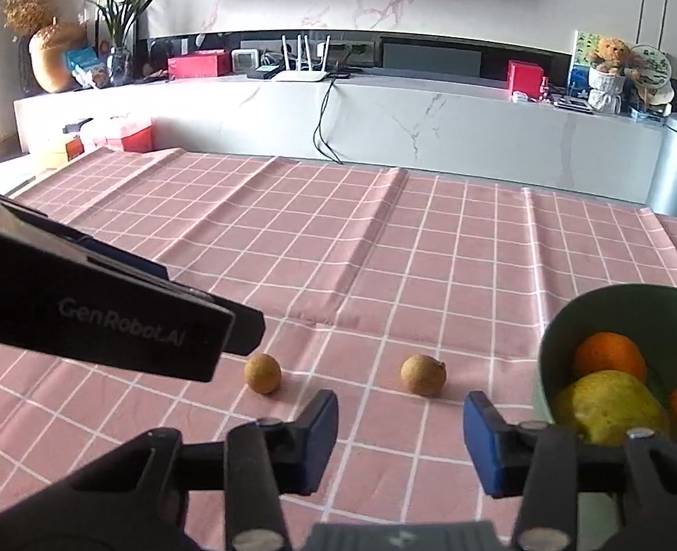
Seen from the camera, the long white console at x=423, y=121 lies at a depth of 1.658 m.
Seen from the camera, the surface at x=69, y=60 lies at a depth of 1.886 m.
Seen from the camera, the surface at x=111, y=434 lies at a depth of 0.268 m.
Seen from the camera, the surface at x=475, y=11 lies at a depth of 1.610 m.
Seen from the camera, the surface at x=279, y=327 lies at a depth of 0.355 m.
